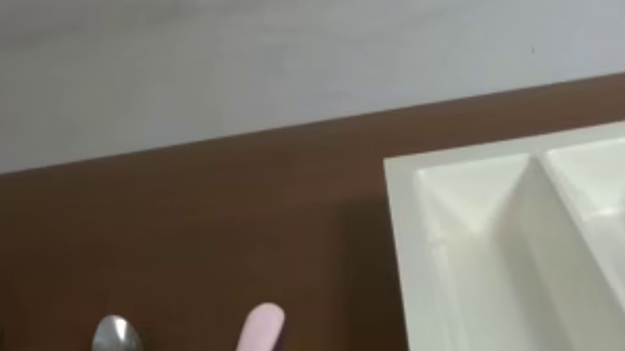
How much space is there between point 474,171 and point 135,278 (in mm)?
231

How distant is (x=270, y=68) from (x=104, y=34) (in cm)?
14.4

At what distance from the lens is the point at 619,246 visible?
388 millimetres

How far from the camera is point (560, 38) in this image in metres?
0.588

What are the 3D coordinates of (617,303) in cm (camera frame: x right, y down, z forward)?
(14.3, 6.0, 31.0)

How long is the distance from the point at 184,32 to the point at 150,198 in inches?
5.83

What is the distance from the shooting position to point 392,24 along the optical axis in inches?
23.15

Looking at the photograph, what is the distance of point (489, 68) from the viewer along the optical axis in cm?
60.2

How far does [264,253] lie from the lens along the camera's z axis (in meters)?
0.456

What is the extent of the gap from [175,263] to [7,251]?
0.150 m

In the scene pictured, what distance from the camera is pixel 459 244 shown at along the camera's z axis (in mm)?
427

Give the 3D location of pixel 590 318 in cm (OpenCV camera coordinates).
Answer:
(14.1, 7.2, 33.5)

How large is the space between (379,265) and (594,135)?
153 mm

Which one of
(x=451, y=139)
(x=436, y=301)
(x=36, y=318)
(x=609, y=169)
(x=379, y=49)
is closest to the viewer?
(x=436, y=301)

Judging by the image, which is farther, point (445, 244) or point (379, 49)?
point (379, 49)

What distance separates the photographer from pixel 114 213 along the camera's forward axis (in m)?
0.546

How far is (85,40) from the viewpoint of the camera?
60.3 centimetres

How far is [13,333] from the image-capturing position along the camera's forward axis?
43.0 cm

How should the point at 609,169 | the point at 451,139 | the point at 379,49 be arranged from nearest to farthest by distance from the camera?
the point at 609,169 < the point at 451,139 < the point at 379,49

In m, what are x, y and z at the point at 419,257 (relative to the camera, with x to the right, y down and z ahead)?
(0.055, 0.042, 0.346)

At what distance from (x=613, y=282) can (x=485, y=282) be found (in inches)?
3.44

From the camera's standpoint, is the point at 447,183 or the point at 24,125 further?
the point at 24,125

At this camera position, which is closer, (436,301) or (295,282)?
(436,301)
